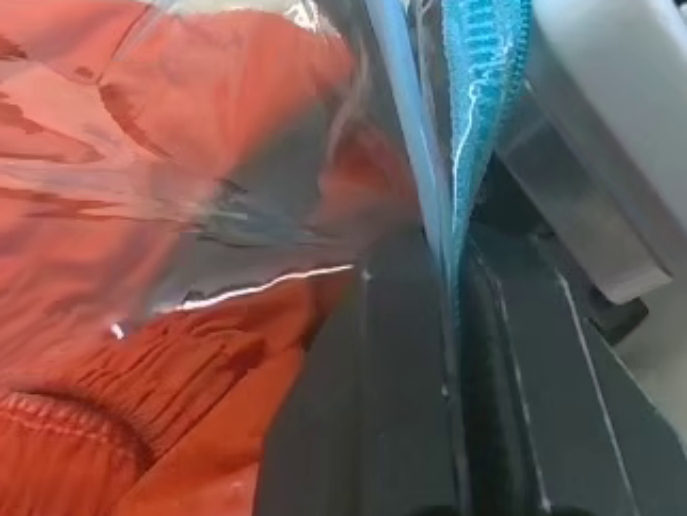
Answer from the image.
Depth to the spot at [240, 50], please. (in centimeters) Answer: about 15.3 centimeters
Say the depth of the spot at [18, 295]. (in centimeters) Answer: about 14.1 centimeters
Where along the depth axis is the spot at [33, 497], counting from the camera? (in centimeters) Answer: about 11.7 centimeters
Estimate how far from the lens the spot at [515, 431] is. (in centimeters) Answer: about 6.4 centimeters
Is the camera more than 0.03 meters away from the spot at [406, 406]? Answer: yes
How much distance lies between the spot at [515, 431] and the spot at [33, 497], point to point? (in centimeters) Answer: about 7.9 centimeters
